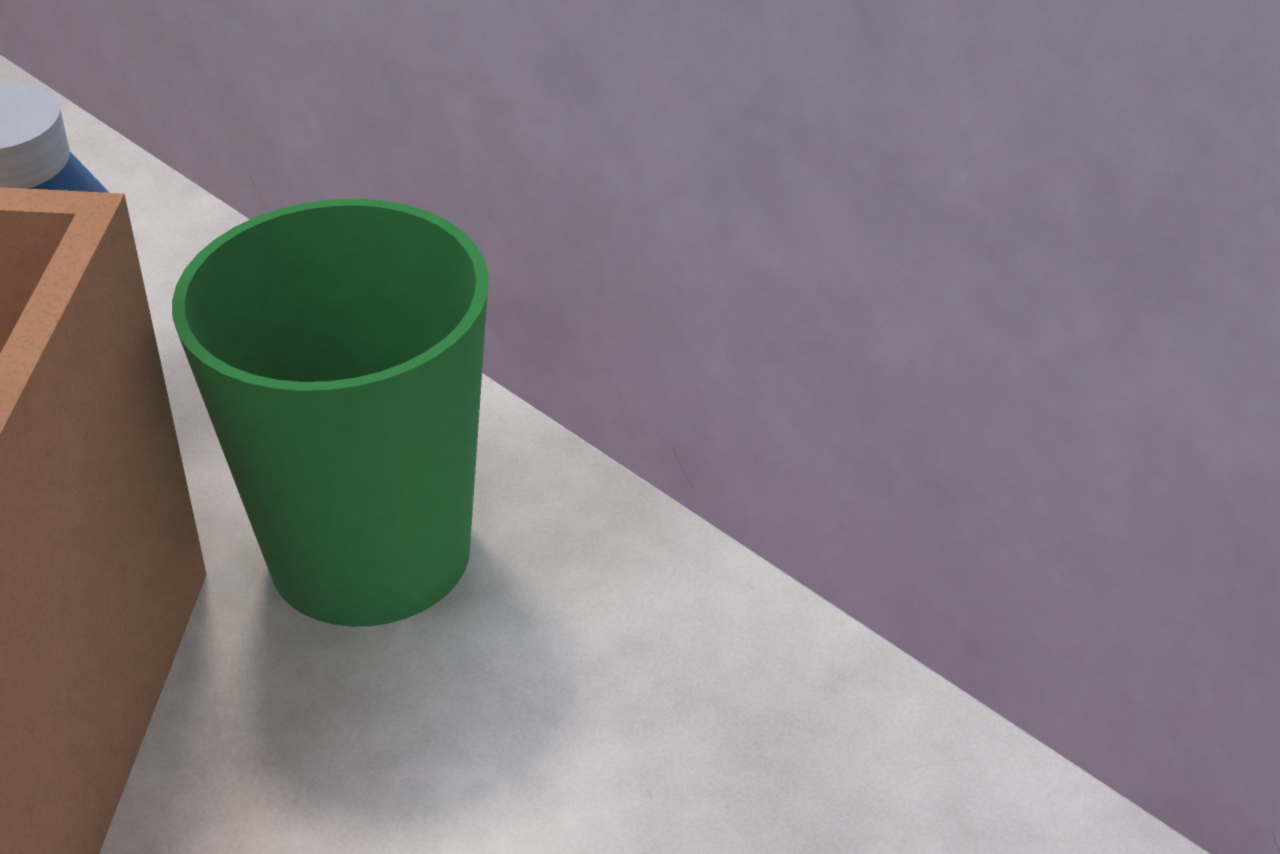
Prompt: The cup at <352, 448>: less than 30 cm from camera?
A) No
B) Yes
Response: A)

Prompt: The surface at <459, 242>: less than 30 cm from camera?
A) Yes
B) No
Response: B)

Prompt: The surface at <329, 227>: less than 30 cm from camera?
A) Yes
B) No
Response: B)

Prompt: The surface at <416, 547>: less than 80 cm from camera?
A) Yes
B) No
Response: A)

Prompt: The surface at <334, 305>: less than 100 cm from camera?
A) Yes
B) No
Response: A)

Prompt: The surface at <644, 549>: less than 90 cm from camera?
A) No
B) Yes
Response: B)

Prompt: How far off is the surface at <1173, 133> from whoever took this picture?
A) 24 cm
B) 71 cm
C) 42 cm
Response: B)

